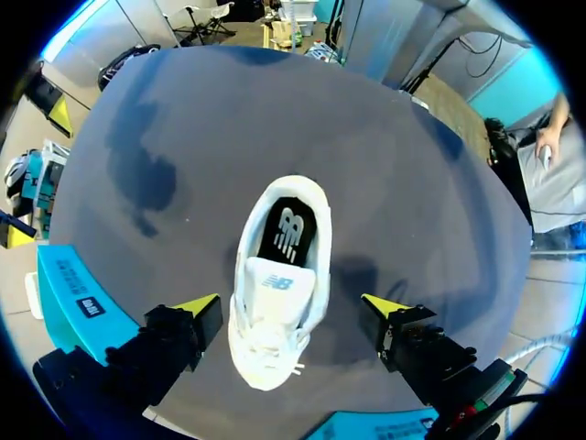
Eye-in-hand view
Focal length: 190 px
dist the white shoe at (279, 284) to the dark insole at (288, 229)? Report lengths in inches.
Around 2.9in.
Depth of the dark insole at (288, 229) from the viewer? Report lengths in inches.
Around 8.7in.
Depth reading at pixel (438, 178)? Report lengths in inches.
Around 10.8in.
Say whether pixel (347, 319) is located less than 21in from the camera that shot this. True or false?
True.
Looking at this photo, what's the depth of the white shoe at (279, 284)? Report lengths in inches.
Around 6.5in.
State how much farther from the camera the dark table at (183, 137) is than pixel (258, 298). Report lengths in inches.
Around 4.5in.
